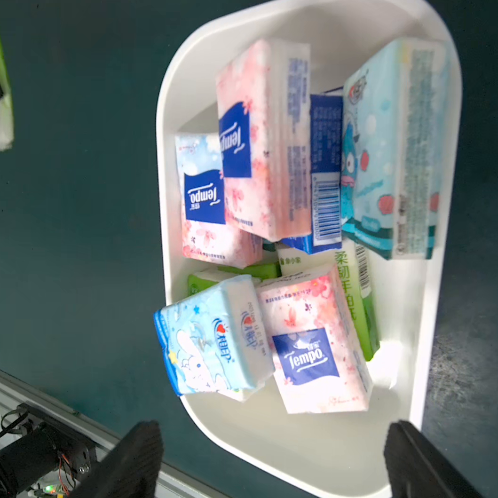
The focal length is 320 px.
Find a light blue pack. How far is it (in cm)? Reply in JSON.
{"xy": [395, 92], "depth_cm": 11.6}
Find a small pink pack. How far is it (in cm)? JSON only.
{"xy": [323, 379], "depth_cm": 17.7}
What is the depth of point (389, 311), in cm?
21.4
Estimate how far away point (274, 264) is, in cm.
22.1
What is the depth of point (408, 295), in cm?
20.4
